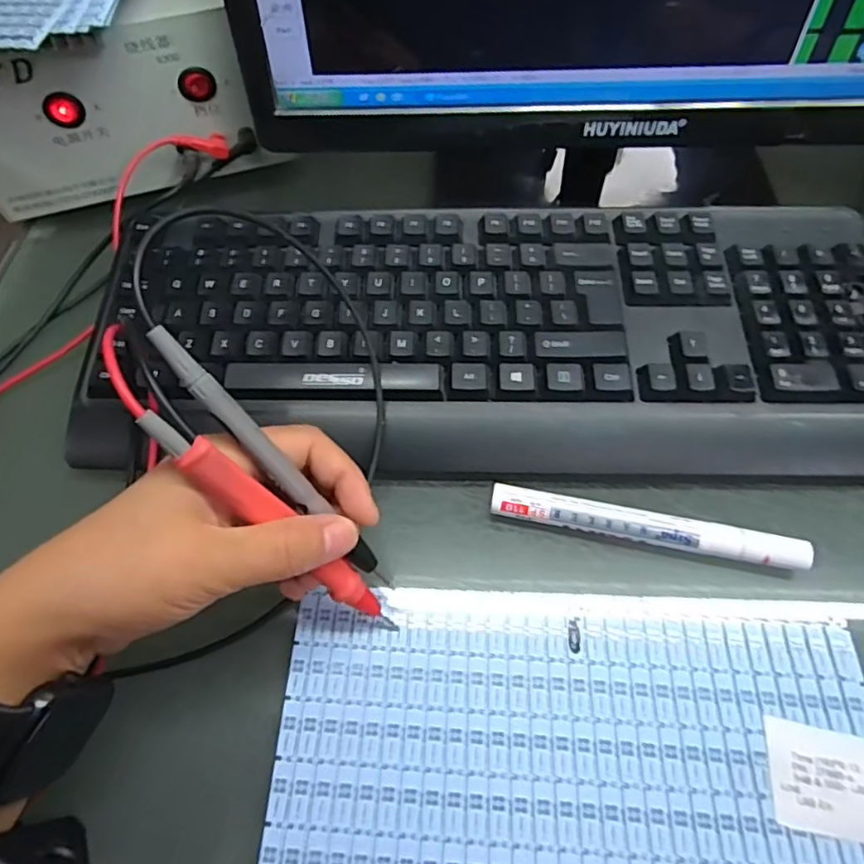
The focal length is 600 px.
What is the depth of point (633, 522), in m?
0.279
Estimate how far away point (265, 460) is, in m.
0.231
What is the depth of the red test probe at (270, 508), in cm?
24.0
